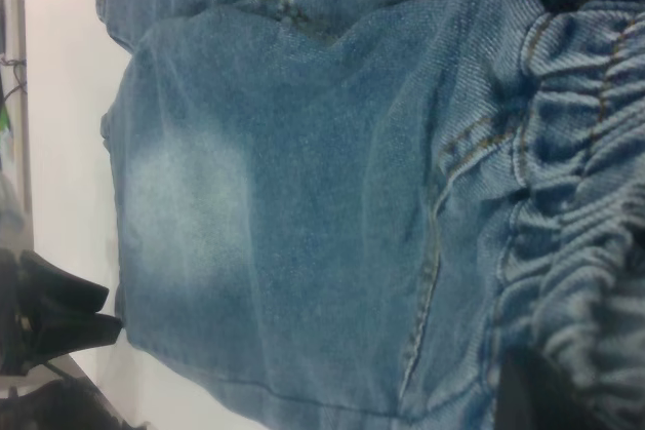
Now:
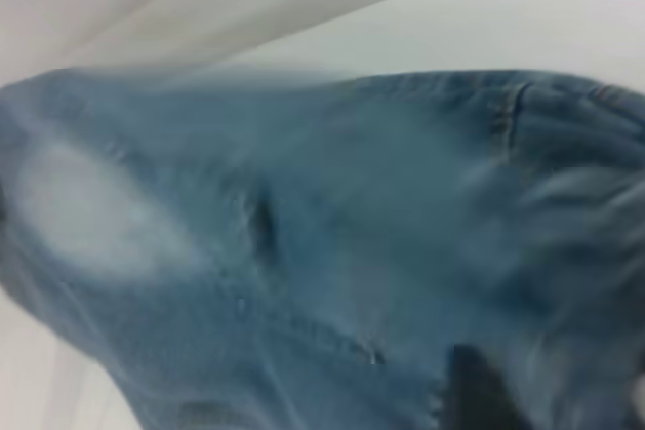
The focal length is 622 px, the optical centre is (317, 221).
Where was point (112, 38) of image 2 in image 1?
out of view
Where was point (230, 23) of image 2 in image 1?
out of view
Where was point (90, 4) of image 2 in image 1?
out of view
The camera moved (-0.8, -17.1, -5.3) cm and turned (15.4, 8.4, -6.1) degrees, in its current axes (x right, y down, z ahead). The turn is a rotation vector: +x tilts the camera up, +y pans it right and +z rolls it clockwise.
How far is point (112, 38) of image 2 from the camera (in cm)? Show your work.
In image 1: out of view, so can't triangulate
Estimated depth ~ 61.4 cm
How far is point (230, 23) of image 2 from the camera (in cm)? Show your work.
In image 1: out of view, so can't triangulate
Estimated depth ~ 52.9 cm
